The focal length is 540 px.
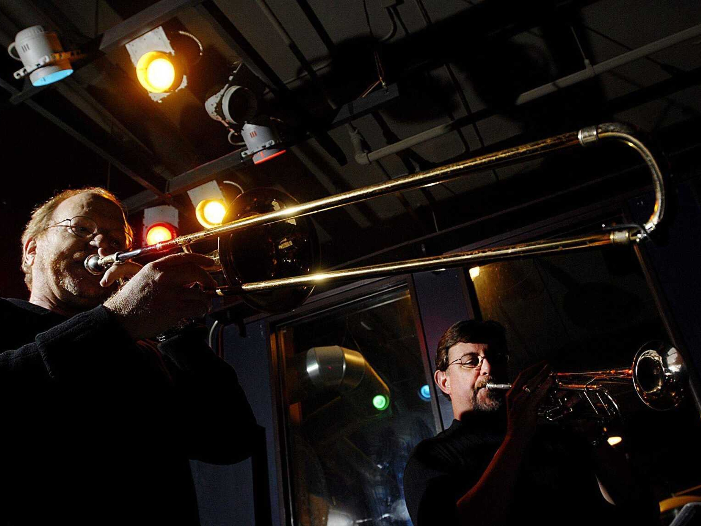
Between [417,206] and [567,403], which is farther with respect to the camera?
[417,206]

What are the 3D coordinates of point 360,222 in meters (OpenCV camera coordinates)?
(0.09, -0.36, 4.86)

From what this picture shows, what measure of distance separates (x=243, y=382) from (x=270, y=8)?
2.97m

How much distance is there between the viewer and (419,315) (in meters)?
4.14

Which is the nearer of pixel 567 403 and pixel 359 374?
pixel 567 403

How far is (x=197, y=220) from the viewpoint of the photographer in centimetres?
440

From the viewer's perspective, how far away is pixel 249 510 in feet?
13.3

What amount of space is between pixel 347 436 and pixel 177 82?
9.69 feet

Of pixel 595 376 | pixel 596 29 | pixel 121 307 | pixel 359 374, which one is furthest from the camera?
pixel 359 374

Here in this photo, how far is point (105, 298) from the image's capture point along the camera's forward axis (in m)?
1.90

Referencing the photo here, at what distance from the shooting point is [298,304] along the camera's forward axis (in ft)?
6.52

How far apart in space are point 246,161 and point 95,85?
44.2 inches

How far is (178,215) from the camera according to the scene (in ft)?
14.5

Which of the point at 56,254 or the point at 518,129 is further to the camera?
the point at 518,129

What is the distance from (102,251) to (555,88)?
2.74m

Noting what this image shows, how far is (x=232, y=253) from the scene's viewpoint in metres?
2.00

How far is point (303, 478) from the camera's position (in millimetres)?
4220

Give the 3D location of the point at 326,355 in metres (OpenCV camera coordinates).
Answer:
(-0.21, 0.81, 4.66)

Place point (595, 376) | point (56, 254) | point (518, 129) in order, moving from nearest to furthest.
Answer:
point (56, 254), point (595, 376), point (518, 129)

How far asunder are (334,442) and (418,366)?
3.13 ft

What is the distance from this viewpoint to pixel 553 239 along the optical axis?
1271 mm

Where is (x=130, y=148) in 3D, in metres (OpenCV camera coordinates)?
(-1.57, -0.82, 3.84)

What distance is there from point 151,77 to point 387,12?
148 centimetres
